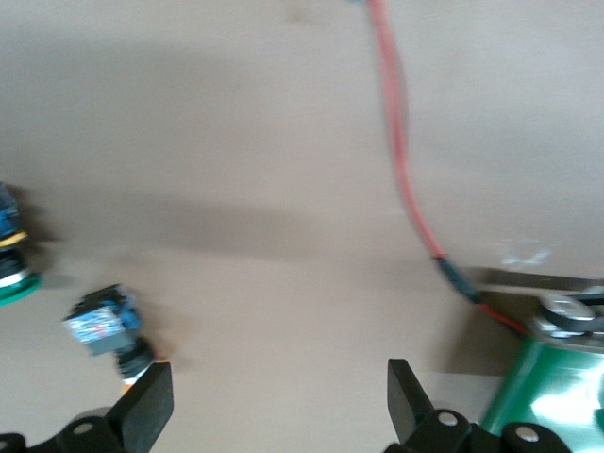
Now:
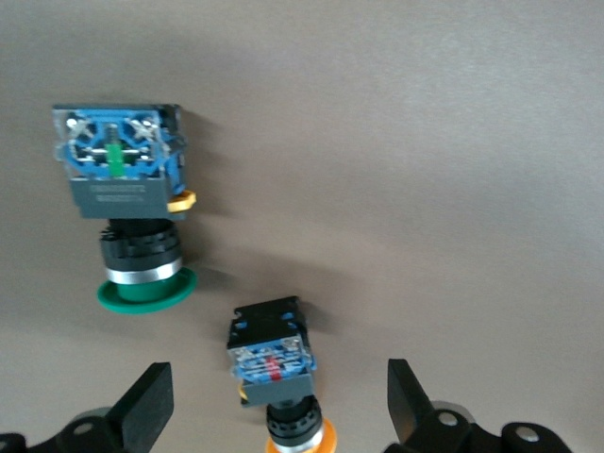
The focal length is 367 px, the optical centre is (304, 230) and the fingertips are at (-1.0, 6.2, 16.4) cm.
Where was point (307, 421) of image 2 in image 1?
[137, 360]
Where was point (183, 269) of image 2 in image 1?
[32, 275]
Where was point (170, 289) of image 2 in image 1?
[16, 289]
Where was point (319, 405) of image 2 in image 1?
[151, 346]
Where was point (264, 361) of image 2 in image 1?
[90, 326]
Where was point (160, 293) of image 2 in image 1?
[7, 293]
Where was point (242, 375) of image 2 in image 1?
[79, 336]
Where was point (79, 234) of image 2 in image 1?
out of view
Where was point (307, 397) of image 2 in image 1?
[137, 346]
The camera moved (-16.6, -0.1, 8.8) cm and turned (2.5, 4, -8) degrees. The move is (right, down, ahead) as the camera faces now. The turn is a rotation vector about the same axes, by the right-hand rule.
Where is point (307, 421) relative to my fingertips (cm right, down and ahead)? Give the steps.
In image 1: (137, 360)
Lens distortion: small
Without the rotation = (137, 360) rotated by (-2.5, -4, 8) degrees = (83, 356)
Disparity in x = 83 − 307 = -224 px
Pixels from centre = 83 − 304 = -221 px
Depth = (focal length × move right − pixels from centre × move ahead) ÷ disparity = (367 × (-16.6) − (-221) × 8.8) ÷ (-224) = (-6092.2 − (-1944.8)) ÷ (-224) = -4147.4 ÷ (-224) = 18.5 cm
Right of the camera = (x − centre x) × depth ÷ focal length = (307 − 304) × 18.5 ÷ 367 = 0.2 cm
Down from the camera = (y − centre y) × depth ÷ focal length = (421 − 230) × 18.5 ÷ 367 = 9.6 cm
Offset = (right, down, depth) − fingertips = (0.2, 9.6, 18.5) − (-1.0, 6.2, 16.4) = (1.2, 3.4, 2.1) cm
Would closing now pinch that exact spot? no
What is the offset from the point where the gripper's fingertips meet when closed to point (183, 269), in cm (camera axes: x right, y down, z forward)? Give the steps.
In image 1: (32, 275)
Lens distortion: small
Without the rotation = (32, 275) rotated by (-2.5, -4, 8) degrees = (-16, 252)
Disparity in x = -16 − 183 = -199 px
Pixels from centre = -16 − 304 = -320 px
Depth = (focal length × move right − pixels from centre × move ahead) ÷ disparity = (367 × (-16.6) − (-320) × 8.8) ÷ (-199) = (-6092.2 − (-2816)) ÷ (-199) = -3276.2 ÷ (-199) = 16.5 cm
Right of the camera = (x − centre x) × depth ÷ focal length = (183 − 304) × 16.5 ÷ 367 = -5.4 cm
Down from the camera = (y − centre y) × depth ÷ focal length = (269 − 230) × 16.5 ÷ 367 = 1.8 cm
Offset = (right, down, depth) − fingertips = (-5.4, 1.8, 16.5) − (-1.0, 6.2, 16.4) = (-4.4, -4.4, 0.1) cm
Would closing now pinch that exact spot? no
